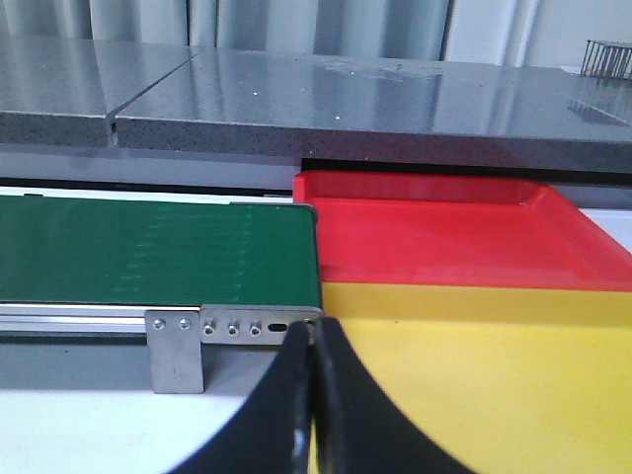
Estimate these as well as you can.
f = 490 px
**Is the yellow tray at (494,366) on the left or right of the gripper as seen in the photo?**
right

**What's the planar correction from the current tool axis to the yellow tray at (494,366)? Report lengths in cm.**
right: 13.1 cm, down: 15.7 cm

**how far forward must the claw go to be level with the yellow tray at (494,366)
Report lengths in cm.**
approximately 20.9 cm

